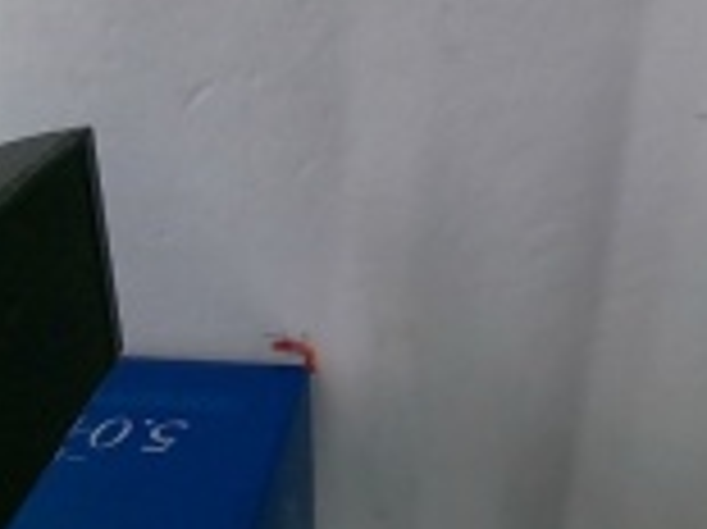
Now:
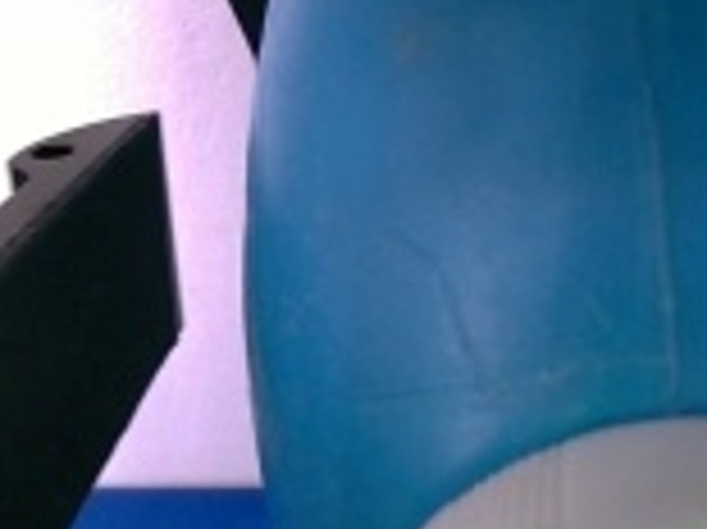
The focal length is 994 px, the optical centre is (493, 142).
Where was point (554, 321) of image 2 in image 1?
out of view
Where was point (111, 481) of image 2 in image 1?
out of view
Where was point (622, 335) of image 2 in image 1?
out of view
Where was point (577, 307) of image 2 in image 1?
out of view
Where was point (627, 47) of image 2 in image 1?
out of view
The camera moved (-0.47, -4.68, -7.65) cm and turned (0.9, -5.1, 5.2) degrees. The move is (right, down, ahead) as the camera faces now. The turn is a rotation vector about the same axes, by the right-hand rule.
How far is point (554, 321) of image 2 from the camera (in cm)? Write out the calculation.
Match in image 1: out of view, so can't triangulate
Depth by eye ≈ 5.8 cm
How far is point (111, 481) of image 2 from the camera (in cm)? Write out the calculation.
Match in image 1: out of view, so can't triangulate
Depth by eye ≈ 30.0 cm
